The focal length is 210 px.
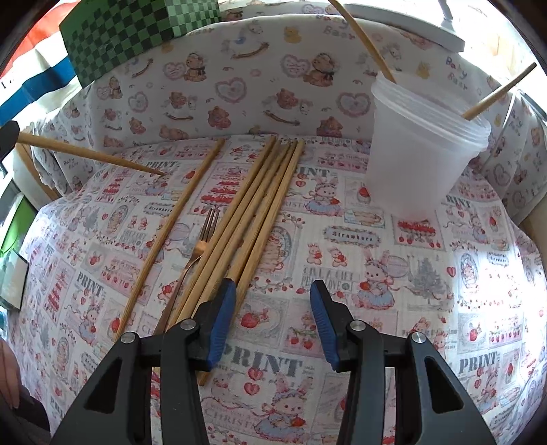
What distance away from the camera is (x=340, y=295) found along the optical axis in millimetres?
127

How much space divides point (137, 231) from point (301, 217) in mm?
153

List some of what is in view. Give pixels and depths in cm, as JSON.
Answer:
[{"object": "single chopstick", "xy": [167, 226], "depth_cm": 16.8}, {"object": "copper fork", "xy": [195, 253], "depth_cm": 15.3}, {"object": "white plastic cup", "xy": [417, 151], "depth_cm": 10.1}]

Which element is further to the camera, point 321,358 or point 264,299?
point 264,299

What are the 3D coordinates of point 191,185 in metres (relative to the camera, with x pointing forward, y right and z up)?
(0.195, -0.082, 0.046)

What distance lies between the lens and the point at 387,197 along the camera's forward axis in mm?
153

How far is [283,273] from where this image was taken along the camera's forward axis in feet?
0.459

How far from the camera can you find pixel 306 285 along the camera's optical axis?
0.134 meters

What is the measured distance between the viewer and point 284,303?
12.8 centimetres

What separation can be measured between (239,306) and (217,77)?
8.64 inches

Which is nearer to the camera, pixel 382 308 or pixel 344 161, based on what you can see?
pixel 382 308

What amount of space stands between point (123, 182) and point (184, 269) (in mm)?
176

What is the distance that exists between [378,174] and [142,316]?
21.6 centimetres

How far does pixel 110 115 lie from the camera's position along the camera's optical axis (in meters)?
0.208

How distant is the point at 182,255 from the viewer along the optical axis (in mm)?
153

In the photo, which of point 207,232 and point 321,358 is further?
point 207,232

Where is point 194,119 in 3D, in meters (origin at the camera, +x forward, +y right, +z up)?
(0.224, -0.099, 0.140)

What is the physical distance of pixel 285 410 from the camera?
0.089 meters
